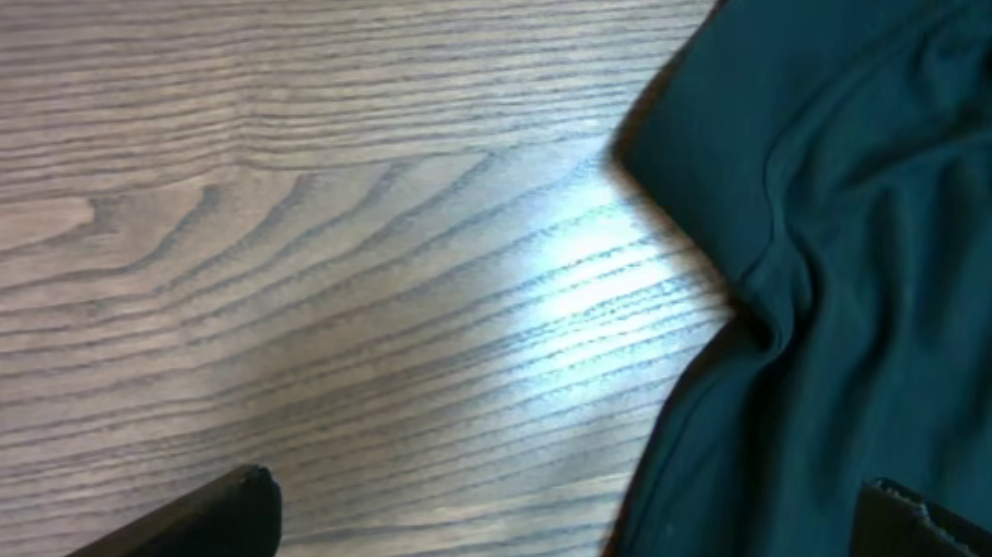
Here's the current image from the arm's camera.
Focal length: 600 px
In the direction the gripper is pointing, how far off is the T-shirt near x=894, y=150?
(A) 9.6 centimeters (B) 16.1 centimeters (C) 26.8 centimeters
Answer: B
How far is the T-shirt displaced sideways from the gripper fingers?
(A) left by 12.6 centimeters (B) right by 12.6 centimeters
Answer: B
